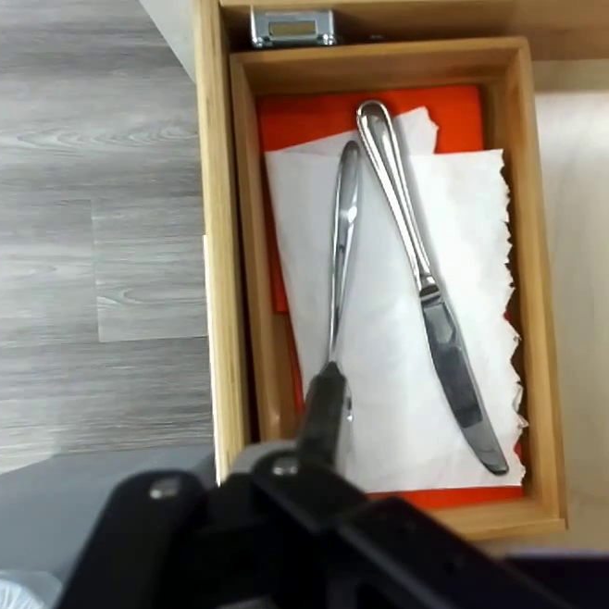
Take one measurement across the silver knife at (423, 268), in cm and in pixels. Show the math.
Real span ≈ 22.3 cm
Edges: (369, 101), (488, 470)
Span in the image = √((488 − 369)² + (470 − 101)²) = 388 px
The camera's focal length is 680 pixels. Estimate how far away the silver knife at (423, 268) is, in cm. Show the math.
Depth = focal length × real span / span in the image = 680 × 22.3 / 388 = 39.1 cm
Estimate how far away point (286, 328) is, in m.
0.390
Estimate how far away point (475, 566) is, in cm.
8.5
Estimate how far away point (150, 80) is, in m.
1.091
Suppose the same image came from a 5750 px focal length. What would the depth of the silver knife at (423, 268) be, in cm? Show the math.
Depth = focal length × real span / span in the image = 5750 × 22.3 / 388 = 330.5 cm
